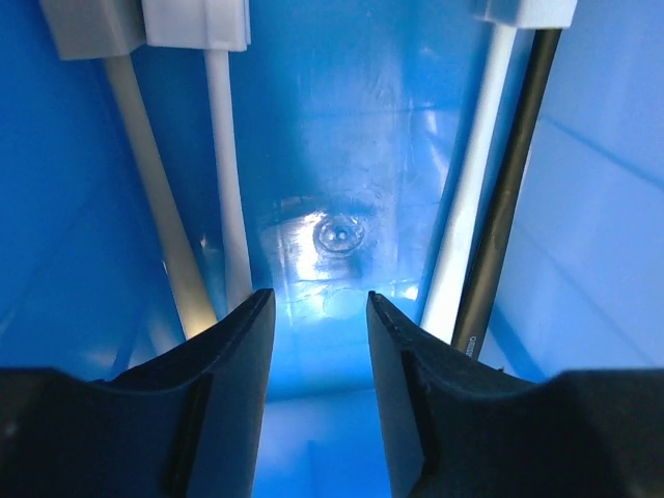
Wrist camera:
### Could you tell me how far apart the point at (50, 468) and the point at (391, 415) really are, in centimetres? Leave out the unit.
7.9

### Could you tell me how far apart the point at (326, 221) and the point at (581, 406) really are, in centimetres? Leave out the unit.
11.1

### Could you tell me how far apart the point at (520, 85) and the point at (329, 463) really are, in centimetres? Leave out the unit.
16.9

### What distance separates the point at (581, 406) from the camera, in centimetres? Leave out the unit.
3.3

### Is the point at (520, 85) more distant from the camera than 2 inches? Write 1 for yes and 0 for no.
1

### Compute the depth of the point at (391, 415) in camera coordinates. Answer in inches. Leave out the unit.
3.9

